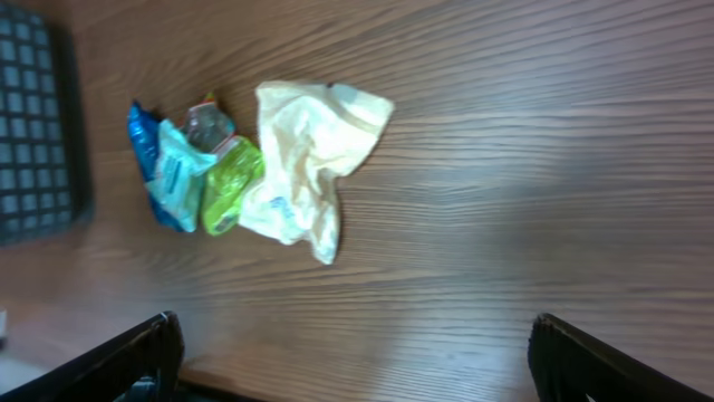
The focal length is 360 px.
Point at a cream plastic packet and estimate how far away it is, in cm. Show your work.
Pixel: (320, 121)
Endpoints: (271, 236), (330, 85)
Span in the image = sqrt((330 - 271)^2 + (236 - 85)^2) = 162 px
Actual span: about 19.2 cm
Depth = focal length * actual span / span in the image = 360 * 19.2 / 162 = 42.7 cm
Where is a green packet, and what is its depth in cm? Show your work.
Pixel: (239, 168)
Endpoints: (205, 228), (251, 143)
Span in the image = sqrt((251 - 205)^2 + (228 - 143)^2) = 97 px
Actual span: about 13.2 cm
Depth = focal length * actual span / span in the image = 360 * 13.2 / 97 = 49.0 cm
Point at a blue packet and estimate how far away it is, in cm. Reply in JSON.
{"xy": [142, 124], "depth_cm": 49.8}
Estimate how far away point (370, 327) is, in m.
0.432
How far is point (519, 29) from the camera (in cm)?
33.8
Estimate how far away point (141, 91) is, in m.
0.550
